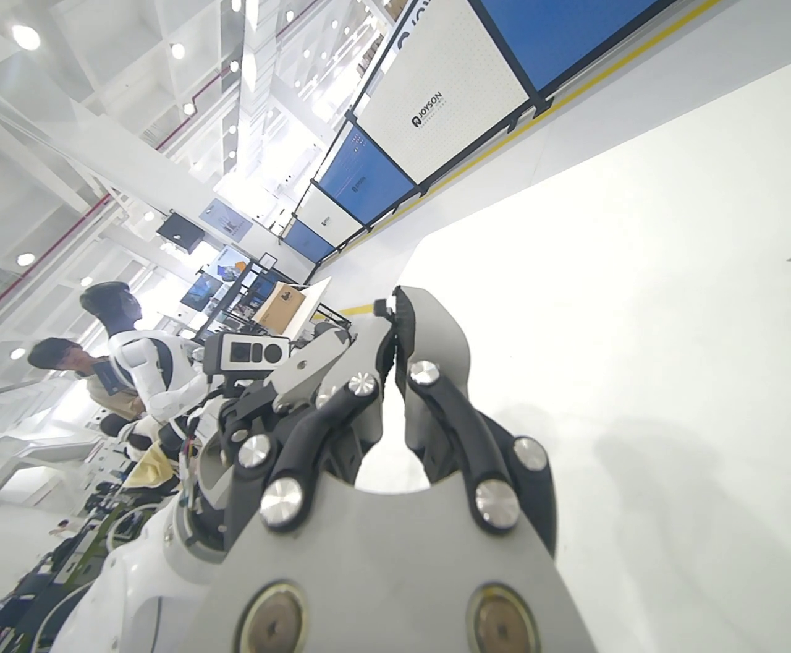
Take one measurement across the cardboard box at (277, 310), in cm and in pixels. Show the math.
Actual span ≈ 29.5 cm
Edges: (266, 327), (293, 288)
Span in the image = √((293 − 266)² + (327 − 288)²) = 47 px
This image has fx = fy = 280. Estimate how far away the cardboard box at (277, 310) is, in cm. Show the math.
Distance from the camera = focal length × actual span ÷ span in the image = 280 × 29.5 ÷ 47 = 175.7 cm
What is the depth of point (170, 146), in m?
3.956
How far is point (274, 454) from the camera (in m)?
0.071
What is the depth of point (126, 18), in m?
2.882
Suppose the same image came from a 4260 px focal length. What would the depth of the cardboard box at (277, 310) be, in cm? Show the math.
Distance from the camera = focal length × actual span ÷ span in the image = 4260 × 29.5 ÷ 47 = 2673.8 cm
